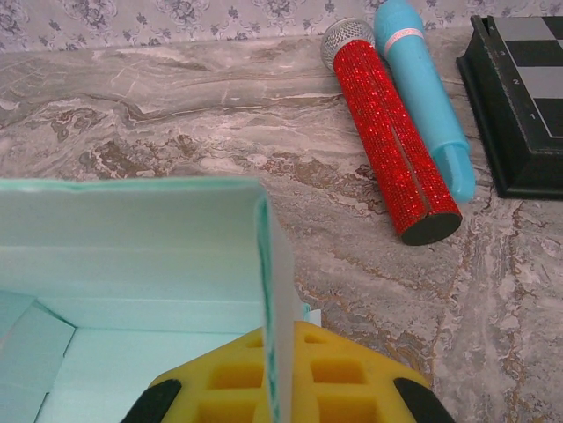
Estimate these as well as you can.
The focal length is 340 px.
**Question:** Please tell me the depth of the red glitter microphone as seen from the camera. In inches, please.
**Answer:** Measured from the camera, the red glitter microphone is 7.7 in away.

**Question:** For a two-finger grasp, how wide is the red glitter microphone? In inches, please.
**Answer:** Side to side, the width of the red glitter microphone is about 1.4 in.

